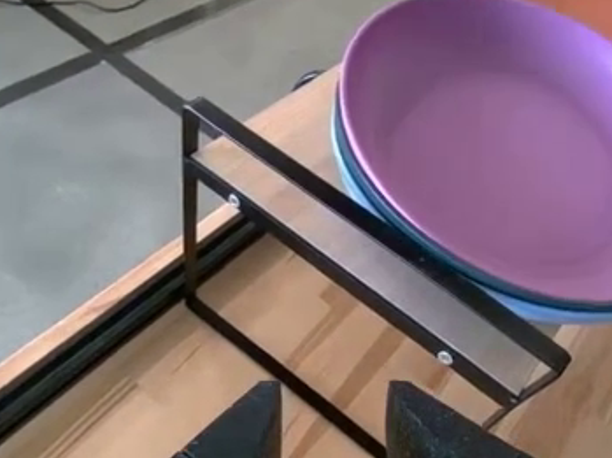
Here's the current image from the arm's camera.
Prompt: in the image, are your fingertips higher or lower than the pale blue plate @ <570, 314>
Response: lower

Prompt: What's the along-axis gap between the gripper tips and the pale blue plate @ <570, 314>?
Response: around 124 mm

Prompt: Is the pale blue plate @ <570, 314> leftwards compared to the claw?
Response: no

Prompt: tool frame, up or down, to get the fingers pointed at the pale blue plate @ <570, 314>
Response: down

